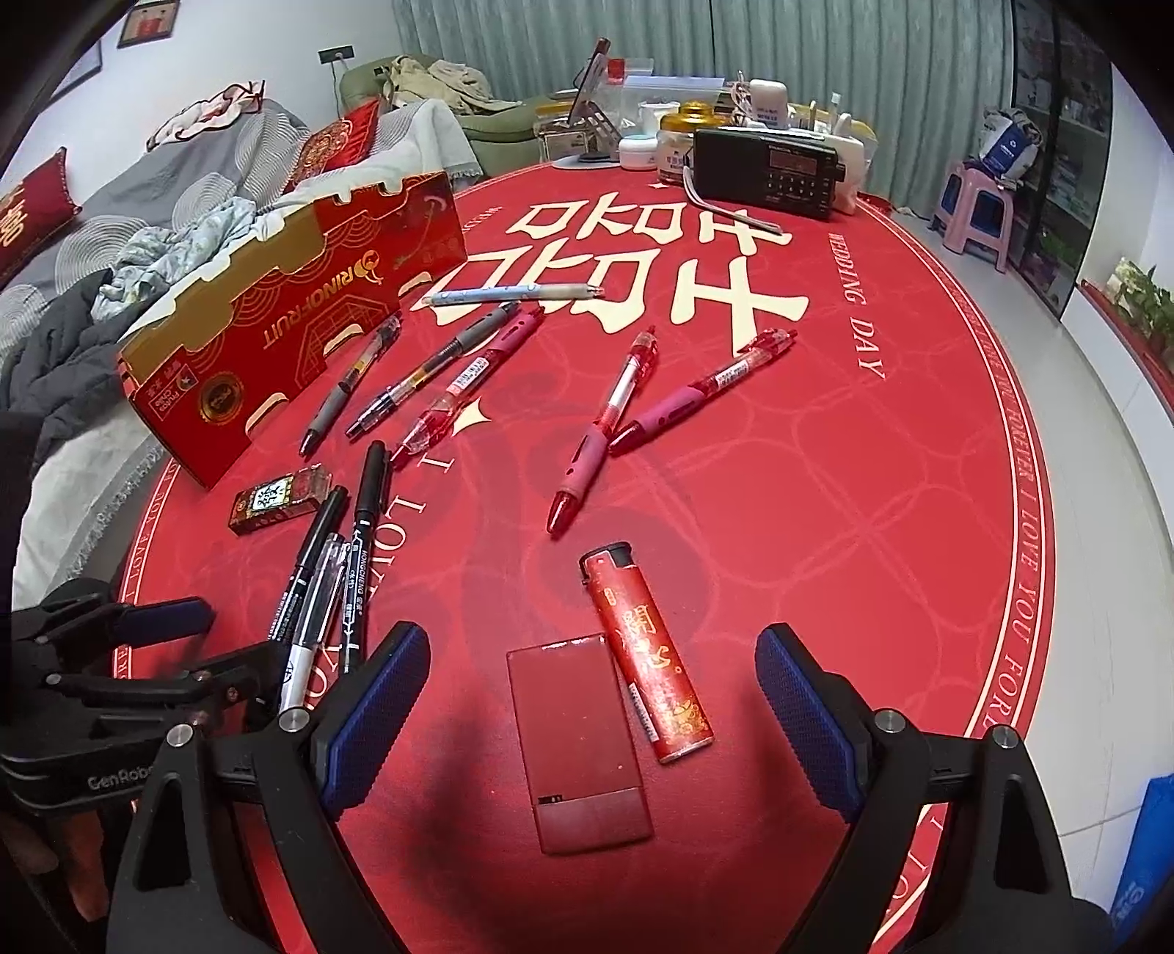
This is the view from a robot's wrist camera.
**Question:** how wide the red lighter seen at (650, 654) is? In m, please. Format: JSON
**Answer:** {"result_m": 0.019}

**Question:** Nearer to camera: the black radio seen at (767, 173), or the flat red case seen at (580, 742)? Format: JSON
**Answer:** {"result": "flat red case"}

